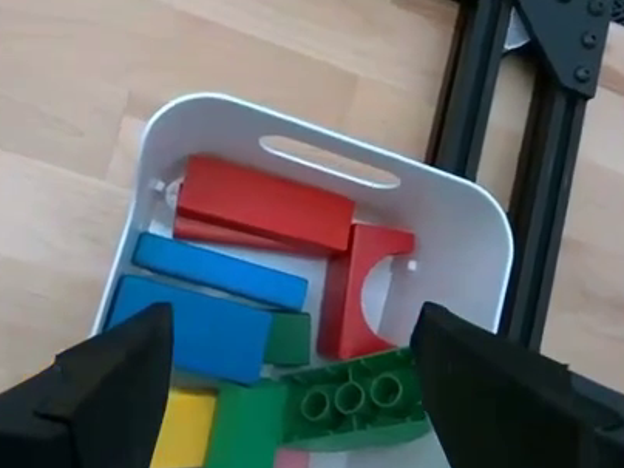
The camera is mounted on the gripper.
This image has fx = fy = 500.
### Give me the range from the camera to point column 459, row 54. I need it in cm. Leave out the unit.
27.8

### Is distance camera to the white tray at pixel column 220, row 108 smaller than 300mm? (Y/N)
Y

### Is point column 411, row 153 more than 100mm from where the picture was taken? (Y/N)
Y

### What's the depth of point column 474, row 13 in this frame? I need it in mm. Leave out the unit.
275

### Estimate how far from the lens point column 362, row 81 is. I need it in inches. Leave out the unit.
10.7

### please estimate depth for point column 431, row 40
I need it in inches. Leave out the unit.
11.2

